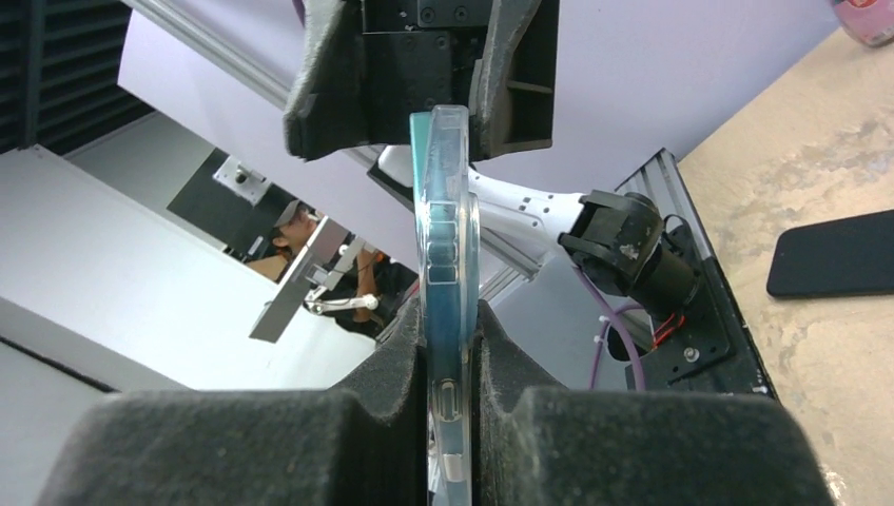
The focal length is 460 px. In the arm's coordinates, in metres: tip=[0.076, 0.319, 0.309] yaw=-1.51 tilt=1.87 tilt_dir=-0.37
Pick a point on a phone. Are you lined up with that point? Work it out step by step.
Phone: at (833, 257)
Going straight down, the gripper lands: below the picture
Offset right in the picture ≈ 0.128 m
Offset up in the picture ≈ 0.205 m
Picture right, in the arm's axes = (cos(yaw), sin(yaw)) = (cos(-1.51), sin(-1.51)) = (0.061, -0.998)
Picture up, in the arm's axes = (-sin(yaw), cos(yaw)) = (0.998, 0.061)
Move = offset right * picture right + offset up * picture up = 0.128 * (0.061, -0.998) + 0.205 * (0.998, 0.061) = (0.212, -0.115) m
New position = tip + move = (0.076, 0.319) + (0.212, -0.115) = (0.288, 0.204) m
Distance to move = sqrt(0.212^2 + (-0.115)^2) = 0.241 m
Lined up (within 0.02 m)? 0.241 >= 0.02, so no
